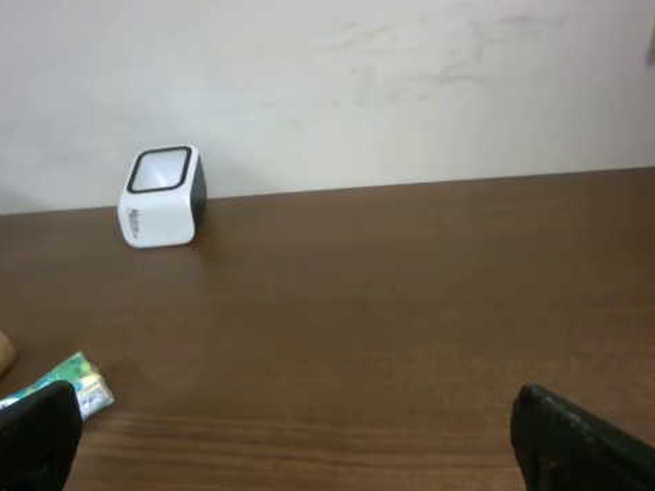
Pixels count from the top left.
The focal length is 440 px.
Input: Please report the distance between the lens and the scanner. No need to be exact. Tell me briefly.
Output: 20 in or so.
